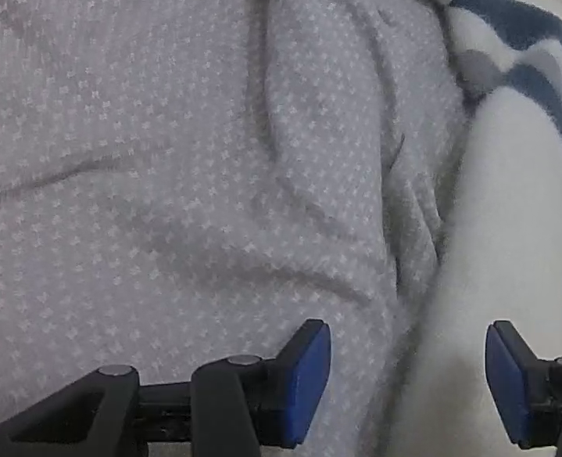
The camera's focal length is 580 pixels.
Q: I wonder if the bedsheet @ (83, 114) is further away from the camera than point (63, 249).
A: yes
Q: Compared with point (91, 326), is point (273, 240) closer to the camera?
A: no
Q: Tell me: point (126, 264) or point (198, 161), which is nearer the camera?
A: It looks like point (126, 264) is nearer.
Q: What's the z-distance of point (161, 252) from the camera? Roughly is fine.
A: Close to 18 cm.
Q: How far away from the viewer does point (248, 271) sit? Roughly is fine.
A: About 19 cm from the camera.
